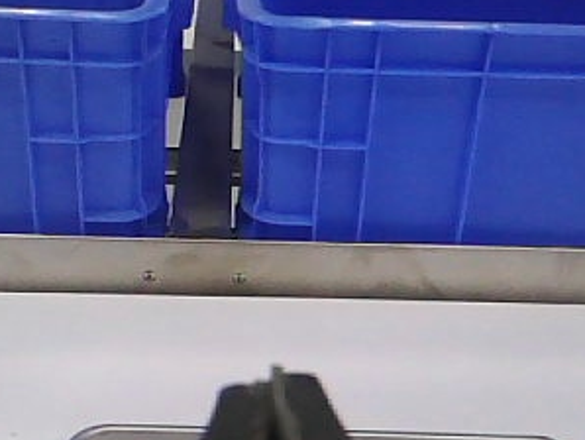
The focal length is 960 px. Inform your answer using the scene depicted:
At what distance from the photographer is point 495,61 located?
558 millimetres

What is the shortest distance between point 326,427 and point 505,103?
497 mm

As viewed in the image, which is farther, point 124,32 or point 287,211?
point 287,211

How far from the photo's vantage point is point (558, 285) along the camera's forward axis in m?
0.626

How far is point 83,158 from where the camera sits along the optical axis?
0.578 m

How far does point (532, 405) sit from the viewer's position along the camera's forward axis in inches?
20.14

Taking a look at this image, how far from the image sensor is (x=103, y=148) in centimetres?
57.5

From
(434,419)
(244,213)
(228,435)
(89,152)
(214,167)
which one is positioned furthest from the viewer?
(214,167)

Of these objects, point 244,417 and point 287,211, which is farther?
point 287,211

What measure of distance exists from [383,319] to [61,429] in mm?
209

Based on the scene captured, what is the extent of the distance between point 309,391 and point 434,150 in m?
0.491

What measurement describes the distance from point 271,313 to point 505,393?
0.485 ft

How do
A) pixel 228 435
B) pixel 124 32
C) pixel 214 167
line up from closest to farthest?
1. pixel 228 435
2. pixel 124 32
3. pixel 214 167

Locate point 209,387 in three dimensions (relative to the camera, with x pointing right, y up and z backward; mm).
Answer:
(-44, -88, -511)

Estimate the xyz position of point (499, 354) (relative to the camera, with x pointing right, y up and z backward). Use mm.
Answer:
(117, -76, -556)

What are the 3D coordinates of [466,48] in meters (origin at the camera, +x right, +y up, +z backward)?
(0.099, 0.098, -0.554)

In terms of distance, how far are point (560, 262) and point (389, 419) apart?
7.41 inches

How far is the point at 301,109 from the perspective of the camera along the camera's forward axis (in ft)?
1.872

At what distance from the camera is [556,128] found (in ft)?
1.915

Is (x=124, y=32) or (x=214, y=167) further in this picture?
(x=214, y=167)

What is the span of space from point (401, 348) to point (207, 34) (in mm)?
497

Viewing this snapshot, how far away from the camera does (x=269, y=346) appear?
1.818 feet

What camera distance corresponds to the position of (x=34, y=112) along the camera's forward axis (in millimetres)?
560
